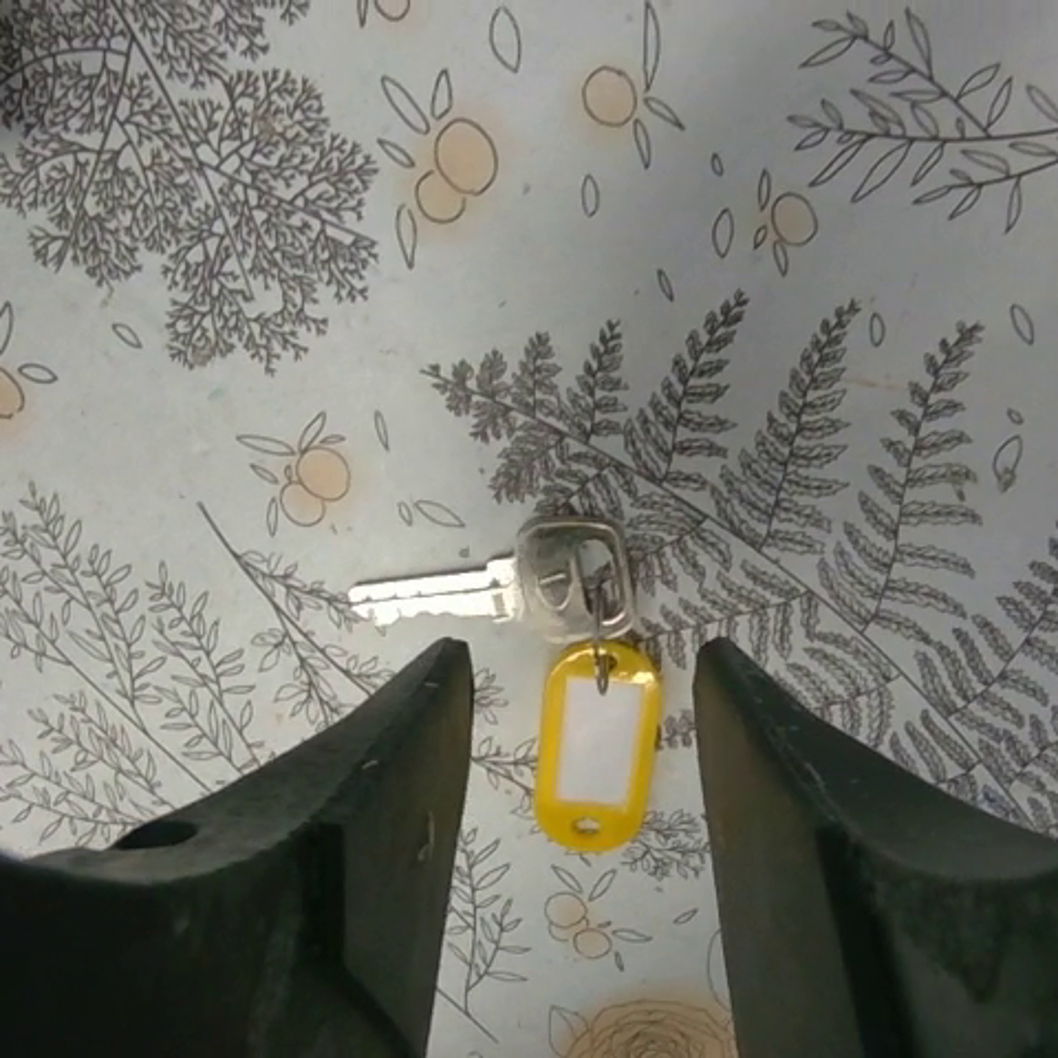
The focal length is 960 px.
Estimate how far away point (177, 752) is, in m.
0.197
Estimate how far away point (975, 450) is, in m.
0.160
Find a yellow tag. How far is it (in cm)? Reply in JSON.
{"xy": [600, 726], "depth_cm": 18.2}
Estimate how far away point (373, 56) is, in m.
0.146
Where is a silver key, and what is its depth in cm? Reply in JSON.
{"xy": [534, 585], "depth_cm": 17.6}
